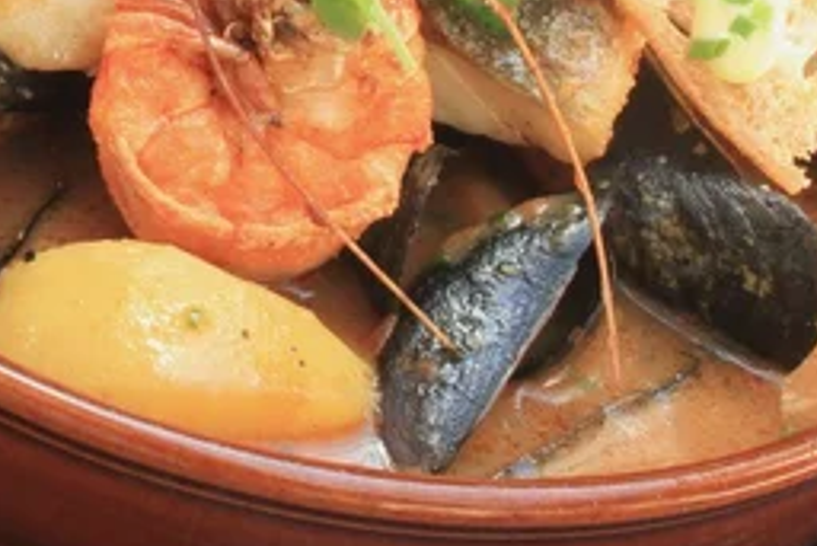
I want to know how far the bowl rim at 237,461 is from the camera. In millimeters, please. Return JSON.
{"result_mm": 382}
